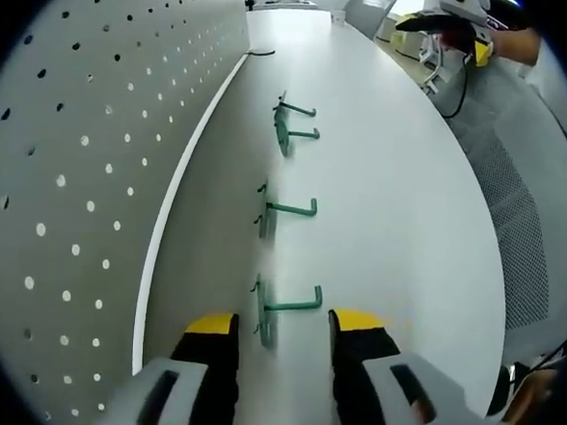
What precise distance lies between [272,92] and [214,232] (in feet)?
0.677

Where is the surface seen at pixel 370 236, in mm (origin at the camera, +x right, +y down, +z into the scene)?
(67, 18, 146)

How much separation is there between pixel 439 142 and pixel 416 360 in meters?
0.270

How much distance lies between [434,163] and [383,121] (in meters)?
0.081

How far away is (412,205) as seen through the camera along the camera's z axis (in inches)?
6.24

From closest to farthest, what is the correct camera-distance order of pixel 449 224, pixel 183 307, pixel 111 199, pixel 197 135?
pixel 111 199 < pixel 183 307 < pixel 449 224 < pixel 197 135

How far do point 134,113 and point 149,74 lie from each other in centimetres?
3.6

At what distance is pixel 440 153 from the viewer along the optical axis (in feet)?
0.633

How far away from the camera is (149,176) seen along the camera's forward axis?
0.430 ft

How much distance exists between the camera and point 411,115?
9.00 inches

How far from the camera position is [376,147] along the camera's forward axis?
0.191m

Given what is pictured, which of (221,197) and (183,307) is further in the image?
(221,197)

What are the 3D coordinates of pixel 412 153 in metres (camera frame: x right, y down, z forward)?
(0.144, -0.067, 0.190)

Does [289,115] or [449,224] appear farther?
[289,115]

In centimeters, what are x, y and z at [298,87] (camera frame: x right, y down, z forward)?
(2.1, -17.8, 25.1)

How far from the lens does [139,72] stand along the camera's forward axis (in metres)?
0.090

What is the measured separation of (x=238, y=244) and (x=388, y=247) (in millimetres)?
114

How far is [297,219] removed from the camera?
154mm

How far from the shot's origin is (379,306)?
12.1 centimetres

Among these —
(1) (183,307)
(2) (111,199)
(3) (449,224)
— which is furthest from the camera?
(3) (449,224)

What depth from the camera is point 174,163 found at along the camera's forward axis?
6.46 inches

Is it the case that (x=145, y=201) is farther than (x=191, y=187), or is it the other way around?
(x=191, y=187)

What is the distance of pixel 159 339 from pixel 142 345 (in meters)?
0.020
